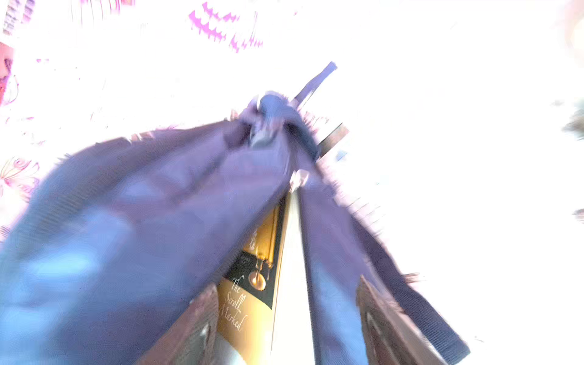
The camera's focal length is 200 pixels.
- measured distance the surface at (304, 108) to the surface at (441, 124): 21 cm
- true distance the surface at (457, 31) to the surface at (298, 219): 29 cm
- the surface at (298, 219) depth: 20 cm
